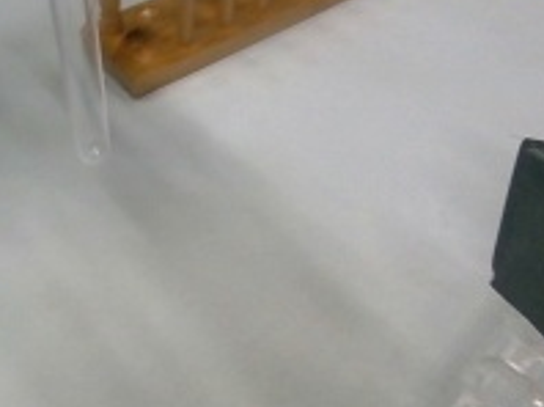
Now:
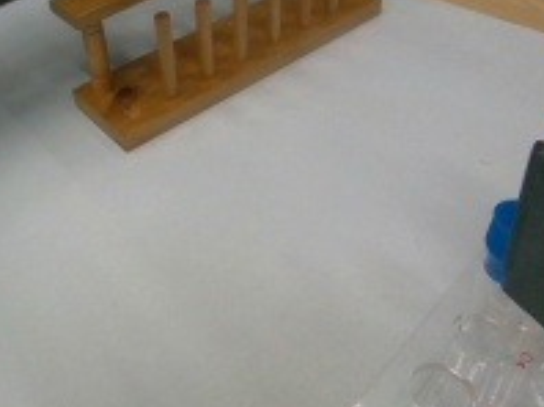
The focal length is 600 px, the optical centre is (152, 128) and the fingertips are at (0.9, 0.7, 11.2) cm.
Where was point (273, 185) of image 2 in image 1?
[292, 146]
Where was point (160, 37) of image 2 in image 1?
out of view
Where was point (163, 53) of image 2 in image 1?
out of view
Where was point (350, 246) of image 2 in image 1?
[374, 216]
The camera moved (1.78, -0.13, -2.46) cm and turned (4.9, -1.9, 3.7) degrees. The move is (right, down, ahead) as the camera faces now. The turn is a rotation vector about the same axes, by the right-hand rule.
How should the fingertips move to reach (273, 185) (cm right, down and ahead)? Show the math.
In image 1: (292, 146)
Lens distortion: small
Corrected for the turn = (292, 146) rotated by (-4.9, 1.9, -3.7) degrees = (317, 188)
Disparity in x = 317 - 273 = 44 px
Pixels from centre = 317 - 152 = 165 px
Depth = (focal length * move right - pixels from centre * move ahead) / disparity = (600 * 1.78 - 165 * (-2.46)) / 44 = (1068 - (-405.9)) / 44 = 1473.9 / 44 = 33.5 cm
Right of the camera = (x - centre x) * depth / focal length = (273 - 152) * 33.5 / 600 = 6.8 cm
Down from the camera = (y - centre y) * depth / focal length = (185 - 128) * 33.5 / 600 = 3.2 cm
Offset = (right, down, depth) - fingertips = (6.8, 3.2, 33.5) - (0.9, 0.7, 11.2) = (5.9, 2.5, 22.3) cm
Between the fingers? no
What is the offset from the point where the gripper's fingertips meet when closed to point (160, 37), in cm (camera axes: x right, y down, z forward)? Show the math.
In image 1: out of view, so can't triangulate
Depth by eye ≈ 36.2 cm
Right of the camera = (x - centre x) * depth / focal length = (160 - 152) * 36.2 / 600 = 0.5 cm
Down from the camera = (y - centre y) * depth / focal length = (37 - 128) * 36.2 / 600 = -5.5 cm
Offset = (right, down, depth) - fingertips = (0.5, -5.5, 36.2) - (0.9, 0.7, 11.2) = (-0.4, -6.2, 25.0) cm
Between the fingers? no
